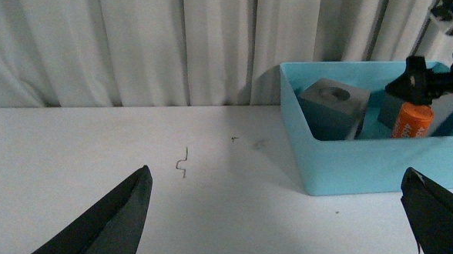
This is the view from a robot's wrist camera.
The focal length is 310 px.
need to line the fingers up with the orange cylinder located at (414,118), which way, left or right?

right

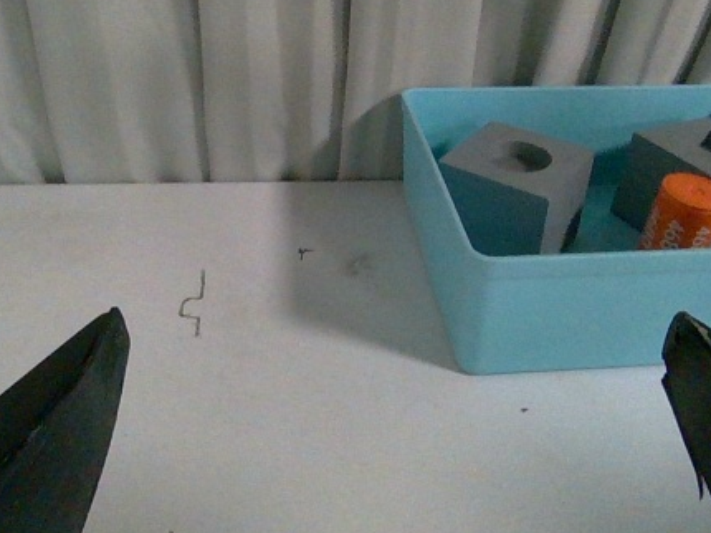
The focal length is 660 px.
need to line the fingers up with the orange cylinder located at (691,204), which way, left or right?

right

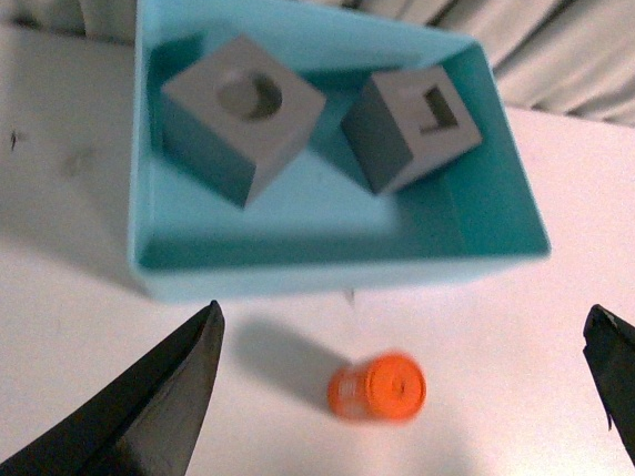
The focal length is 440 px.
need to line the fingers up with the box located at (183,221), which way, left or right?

left

